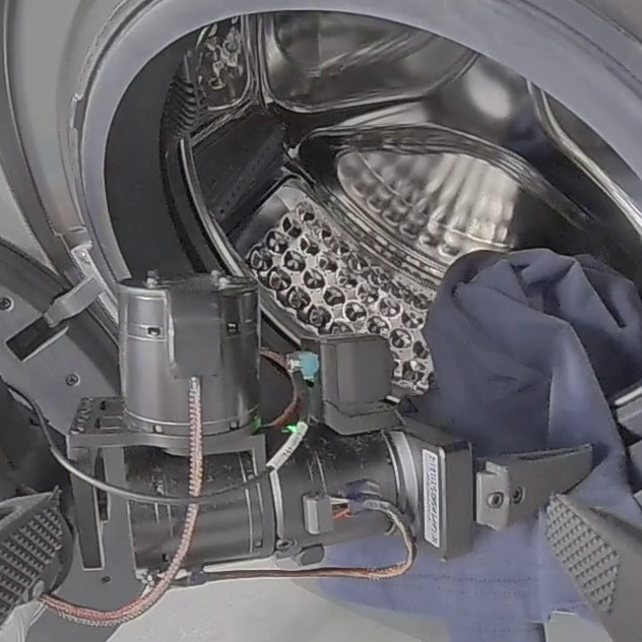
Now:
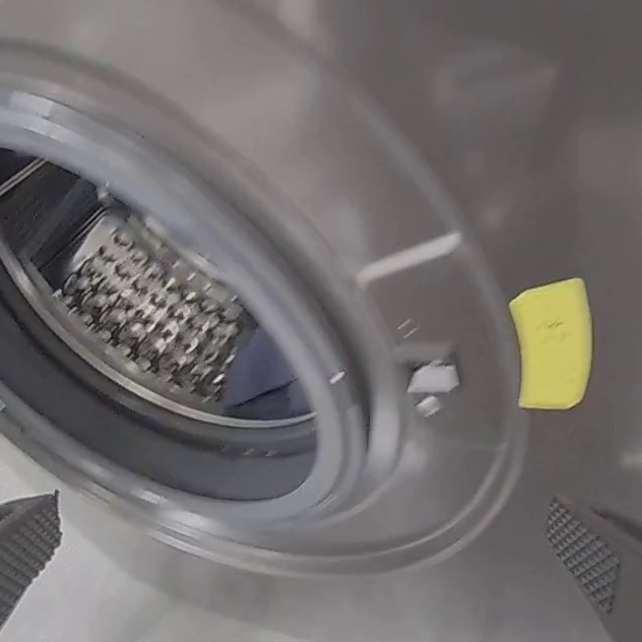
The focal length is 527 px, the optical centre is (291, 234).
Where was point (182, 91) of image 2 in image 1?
out of view
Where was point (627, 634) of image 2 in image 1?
on the gripper
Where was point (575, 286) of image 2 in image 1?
out of view
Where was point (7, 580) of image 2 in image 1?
on the gripper
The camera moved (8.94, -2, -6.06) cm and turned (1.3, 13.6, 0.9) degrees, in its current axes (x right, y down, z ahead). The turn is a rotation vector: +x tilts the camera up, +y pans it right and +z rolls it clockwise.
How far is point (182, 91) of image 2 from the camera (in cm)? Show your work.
In image 1: out of view, so can't triangulate
Estimated depth ≈ 16.2 cm
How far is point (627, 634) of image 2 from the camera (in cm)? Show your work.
In image 1: it moves with the camera, so can't triangulate
Estimated depth ≈ 6.7 cm
